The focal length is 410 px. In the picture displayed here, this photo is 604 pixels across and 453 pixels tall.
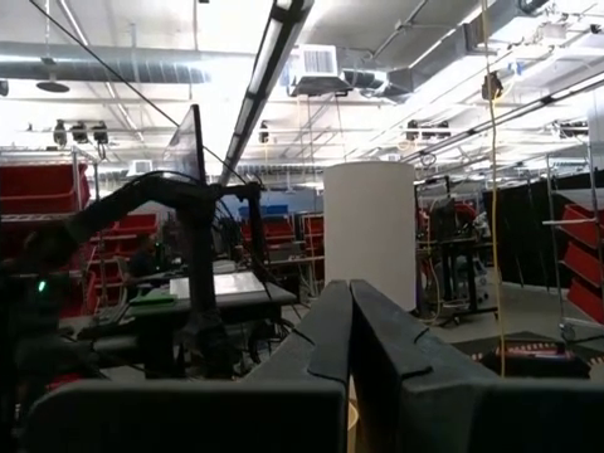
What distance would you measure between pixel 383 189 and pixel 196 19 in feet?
10.235

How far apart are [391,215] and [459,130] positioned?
474.9cm

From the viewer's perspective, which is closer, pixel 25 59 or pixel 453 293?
pixel 25 59

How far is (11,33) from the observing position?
2928 mm

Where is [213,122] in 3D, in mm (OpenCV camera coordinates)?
(-911, -1068, 4199)

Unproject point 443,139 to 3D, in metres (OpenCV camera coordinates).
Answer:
(1.724, -1.063, 4.927)

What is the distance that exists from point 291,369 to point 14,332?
2.159 ft

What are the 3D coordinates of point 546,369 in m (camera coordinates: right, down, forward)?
(1.201, 0.701, 1.963)

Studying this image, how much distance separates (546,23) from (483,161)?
1859mm

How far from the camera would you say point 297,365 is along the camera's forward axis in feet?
0.203

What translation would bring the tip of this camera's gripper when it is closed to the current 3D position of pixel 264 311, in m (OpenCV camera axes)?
(-0.114, 0.218, 1.026)

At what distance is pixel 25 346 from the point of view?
1.860 feet

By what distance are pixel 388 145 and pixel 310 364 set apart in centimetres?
516.9

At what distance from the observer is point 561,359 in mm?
1954

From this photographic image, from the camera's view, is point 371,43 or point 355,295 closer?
point 355,295

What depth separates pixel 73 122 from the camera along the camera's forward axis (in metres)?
4.202

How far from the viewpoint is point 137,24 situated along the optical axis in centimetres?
315.4

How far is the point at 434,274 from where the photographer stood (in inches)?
156.33

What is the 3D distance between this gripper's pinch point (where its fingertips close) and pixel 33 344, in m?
0.623

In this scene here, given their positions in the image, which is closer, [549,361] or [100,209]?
[100,209]

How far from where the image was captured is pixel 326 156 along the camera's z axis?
5095mm

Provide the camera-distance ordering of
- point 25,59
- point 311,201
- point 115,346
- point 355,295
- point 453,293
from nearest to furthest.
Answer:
point 355,295, point 115,346, point 25,59, point 453,293, point 311,201

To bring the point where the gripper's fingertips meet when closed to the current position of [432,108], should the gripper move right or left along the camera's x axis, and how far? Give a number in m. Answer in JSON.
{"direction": "right", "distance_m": 1.515}

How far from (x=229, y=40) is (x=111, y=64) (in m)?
0.963

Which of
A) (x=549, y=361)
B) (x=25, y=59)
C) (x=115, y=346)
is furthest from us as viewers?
(x=25, y=59)

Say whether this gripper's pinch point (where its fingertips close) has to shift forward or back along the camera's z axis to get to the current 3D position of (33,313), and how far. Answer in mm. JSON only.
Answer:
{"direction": "forward", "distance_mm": 464}

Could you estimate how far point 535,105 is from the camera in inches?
168.94
